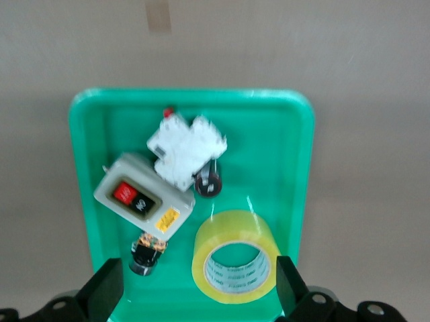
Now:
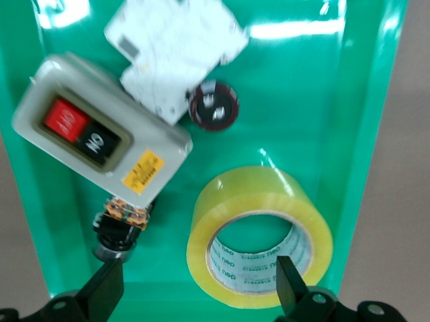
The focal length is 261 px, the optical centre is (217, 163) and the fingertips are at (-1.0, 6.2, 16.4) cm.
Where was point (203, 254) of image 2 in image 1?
[202, 268]
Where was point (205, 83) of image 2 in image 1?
[203, 172]
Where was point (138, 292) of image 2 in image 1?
[156, 295]
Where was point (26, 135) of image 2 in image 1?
[102, 201]
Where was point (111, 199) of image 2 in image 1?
[144, 234]
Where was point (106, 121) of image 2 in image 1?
[147, 193]
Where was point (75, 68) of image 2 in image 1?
[131, 165]
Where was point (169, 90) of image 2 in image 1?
[182, 173]
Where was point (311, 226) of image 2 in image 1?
[268, 250]
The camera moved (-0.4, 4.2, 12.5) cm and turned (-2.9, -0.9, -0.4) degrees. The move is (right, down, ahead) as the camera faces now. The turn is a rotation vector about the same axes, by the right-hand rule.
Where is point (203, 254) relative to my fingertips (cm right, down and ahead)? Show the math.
Match in image 1: (202, 268)
Lens distortion: small
With the camera's turn undone = (202, 268) rotated by (2.9, 0.9, 0.4) degrees = (206, 253)
Parallax in x = 206 − 203 = 3 px, too small to triangulate
Estimated depth ≈ 19.5 cm
Right of the camera = (x − centre x) × depth / focal length = (203 − 217) × 19.5 / 261 = -1.0 cm
Down from the camera = (y − centre y) × depth / focal length = (254 − 163) × 19.5 / 261 = 6.8 cm
Offset = (right, down, depth) − fingertips = (-1.0, 6.8, 19.5) − (-1.0, 6.2, 16.4) = (0.0, 0.6, 3.1) cm
Between the fingers? no
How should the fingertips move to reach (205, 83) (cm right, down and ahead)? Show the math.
Match in image 1: (203, 172)
Lens distortion: small
With the camera's turn undone = (203, 172) rotated by (2.9, 0.9, 0.4) degrees = (207, 159)
Parallax in y = 159 − 83 = 76 px
Pixels from centre = 159 − 163 = -4 px
Depth = (focal length × move down − pixels from centre × move ahead) / parallax = (261 × 4.2 − (-4) × 12.5) / 76 = (1096.2 − (-50)) / 76 = 1146.2 / 76 = 15.1 cm
Right of the camera = (x − centre x) × depth / focal length = (205 − 217) × 15.1 / 261 = -0.7 cm
Down from the camera = (y − centre y) × depth / focal length = (83 − 163) × 15.1 / 261 = -4.6 cm
Offset = (right, down, depth) − fingertips = (-0.7, -4.6, 15.1) − (-1.0, 6.2, 16.4) = (0.3, -10.8, -1.3) cm
Between the fingers? no
